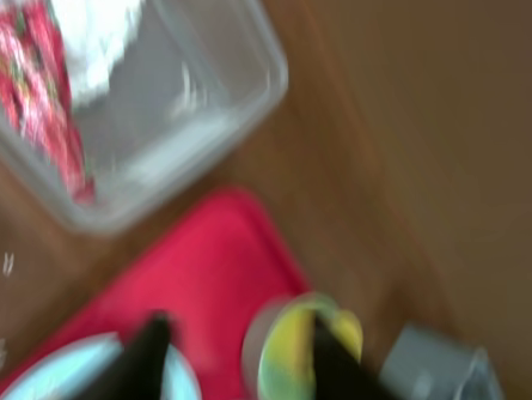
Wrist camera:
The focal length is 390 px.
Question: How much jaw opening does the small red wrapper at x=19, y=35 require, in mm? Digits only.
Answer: 47

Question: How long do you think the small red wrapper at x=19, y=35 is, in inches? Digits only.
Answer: 5

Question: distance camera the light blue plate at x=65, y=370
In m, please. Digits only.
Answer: 0.29

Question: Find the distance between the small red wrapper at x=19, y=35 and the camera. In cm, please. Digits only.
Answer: 26

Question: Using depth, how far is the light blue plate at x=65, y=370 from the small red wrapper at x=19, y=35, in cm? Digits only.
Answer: 24

